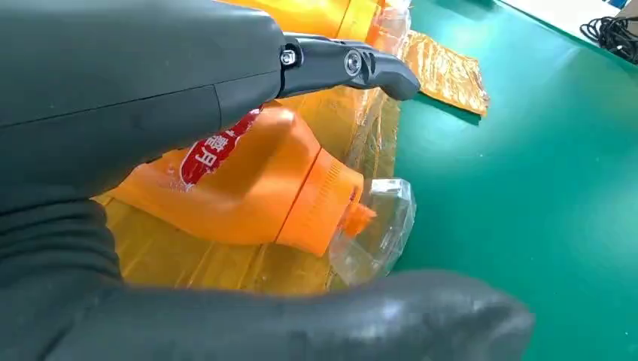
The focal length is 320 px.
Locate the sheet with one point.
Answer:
(189, 259)

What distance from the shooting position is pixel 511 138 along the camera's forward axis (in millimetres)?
250

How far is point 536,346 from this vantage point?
0.16m
